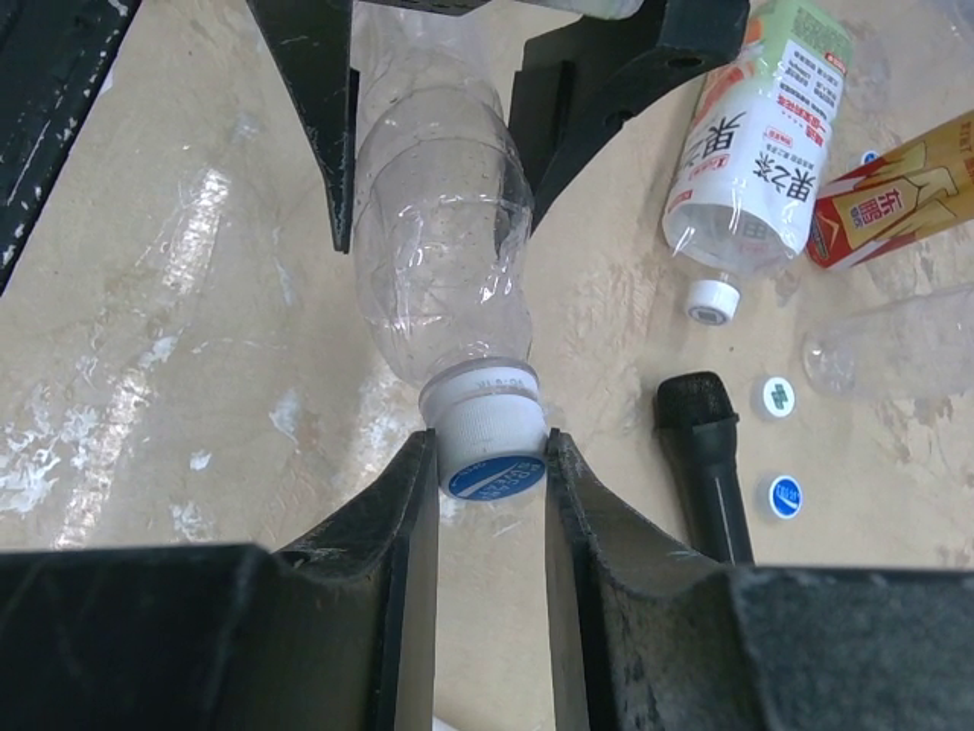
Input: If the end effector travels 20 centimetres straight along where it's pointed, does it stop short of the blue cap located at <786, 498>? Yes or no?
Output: no
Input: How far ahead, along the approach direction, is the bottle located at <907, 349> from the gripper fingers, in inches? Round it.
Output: 7 inches
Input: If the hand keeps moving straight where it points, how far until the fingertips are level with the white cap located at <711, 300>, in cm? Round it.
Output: 18 centimetres
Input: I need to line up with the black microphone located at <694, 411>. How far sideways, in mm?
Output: 119 millimetres to the right
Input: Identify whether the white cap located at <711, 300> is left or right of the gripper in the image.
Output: right
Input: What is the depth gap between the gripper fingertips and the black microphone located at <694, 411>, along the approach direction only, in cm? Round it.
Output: 13 centimetres
